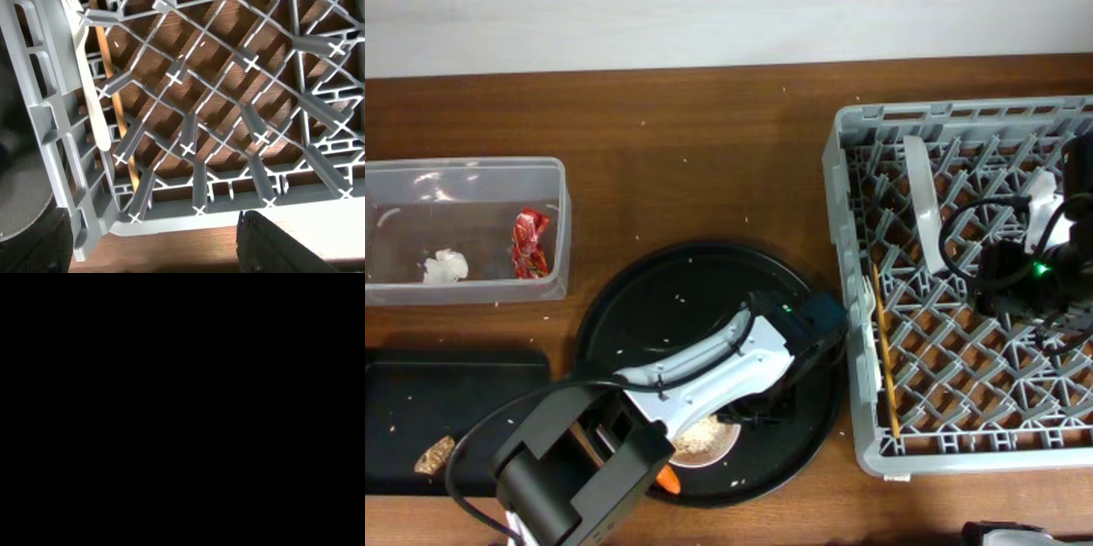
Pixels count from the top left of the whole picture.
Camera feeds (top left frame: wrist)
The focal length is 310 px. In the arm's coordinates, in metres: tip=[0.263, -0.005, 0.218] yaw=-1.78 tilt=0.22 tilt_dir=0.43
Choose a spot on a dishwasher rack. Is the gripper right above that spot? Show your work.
Dishwasher rack: pixel (254, 122)
Spot straight below the gripper: (185, 91)
Error right in the image ≈ 0.059 m
Error up in the image ≈ -0.014 m
Image right, in the arm's axes = (cos(yaw), sin(yaw)) = (cos(-1.78), sin(-1.78)) = (-0.208, -0.978)
Image up, in the arm's axes = (-sin(yaw), cos(yaw)) = (0.978, -0.208)
Move = error right · image right + error up · image up = 0.059 · (-0.208, -0.978) + (-0.014) · (0.978, -0.208) = (-0.026, -0.055) m
Target = tip + move = (0.263, -0.005) + (-0.026, -0.055) = (0.237, -0.060) m
Distance to move = √((-0.026)² + (-0.055)²) = 0.061 m
Lined up (within 0.02 m)? 0.061 ≥ 0.02, so no
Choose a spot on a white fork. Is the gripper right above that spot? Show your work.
White fork: pixel (83, 75)
Spot straight below the gripper: (185, 91)
Error right in the image ≈ -0.096 m
Error up in the image ≈ 0.018 m
Image right, in the arm's axes = (cos(yaw), sin(yaw)) = (cos(-1.78), sin(-1.78)) = (-0.208, -0.978)
Image up, in the arm's axes = (-sin(yaw), cos(yaw)) = (0.978, -0.208)
Move = error right · image right + error up · image up = -0.096 · (-0.208, -0.978) + 0.018 · (0.978, -0.208) = (0.038, 0.090) m
Target = tip + move = (0.263, -0.005) + (0.038, 0.090) = (0.301, 0.085) m
Distance to move = √(0.038² + 0.090²) = 0.098 m
Lined up (within 0.02 m)? 0.098 ≥ 0.02, so no
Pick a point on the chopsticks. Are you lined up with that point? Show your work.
Chopsticks: pixel (114, 103)
Spot straight below the gripper: (185, 91)
Error right in the image ≈ -0.067 m
Error up in the image ≈ -0.010 m
Image right, in the arm's axes = (cos(yaw), sin(yaw)) = (cos(-1.78), sin(-1.78)) = (-0.208, -0.978)
Image up, in the arm's axes = (-sin(yaw), cos(yaw)) = (0.978, -0.208)
Move = error right · image right + error up · image up = -0.067 · (-0.208, -0.978) + (-0.010) · (0.978, -0.208) = (0.004, 0.068) m
Target = tip + move = (0.263, -0.005) + (0.004, 0.068) = (0.267, 0.063) m
Distance to move = √(0.004² + 0.068²) = 0.068 m
Lined up (within 0.02 m)? 0.068 ≥ 0.02, so no
